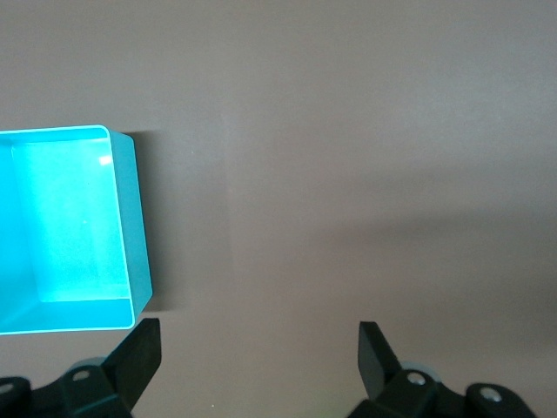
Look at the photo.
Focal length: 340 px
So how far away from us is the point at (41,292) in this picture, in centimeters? 63.9 centimeters
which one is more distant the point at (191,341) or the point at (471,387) The point at (191,341)
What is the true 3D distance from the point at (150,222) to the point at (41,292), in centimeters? 26.0 centimeters
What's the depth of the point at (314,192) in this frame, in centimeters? 59.9 centimeters
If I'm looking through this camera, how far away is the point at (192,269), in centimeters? 62.7 centimeters
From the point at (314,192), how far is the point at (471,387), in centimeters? 50.5 centimeters
